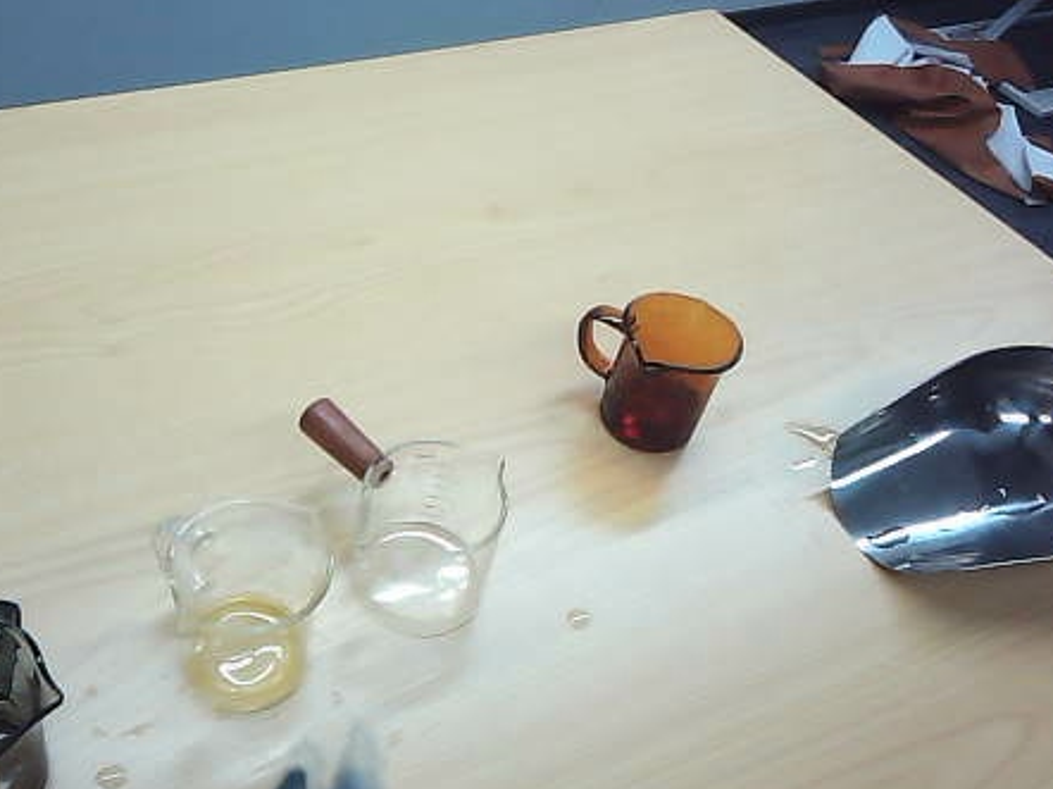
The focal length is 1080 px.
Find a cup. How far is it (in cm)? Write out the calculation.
Pixel: (680, 344)
Edges: (648, 293), (684, 444)
Span in the image = sqrt((684 - 648)^2 + (444 - 293)^2) = 155 px
Real span ≈ 7.8 cm
Depth = focal length * real span / span in the image = 1080 * 7.8 / 155 = 54.3 cm
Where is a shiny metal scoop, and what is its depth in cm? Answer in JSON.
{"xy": [1025, 456], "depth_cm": 56.1}
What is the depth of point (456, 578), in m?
0.48
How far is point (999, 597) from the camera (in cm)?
51.4
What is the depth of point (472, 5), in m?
2.25
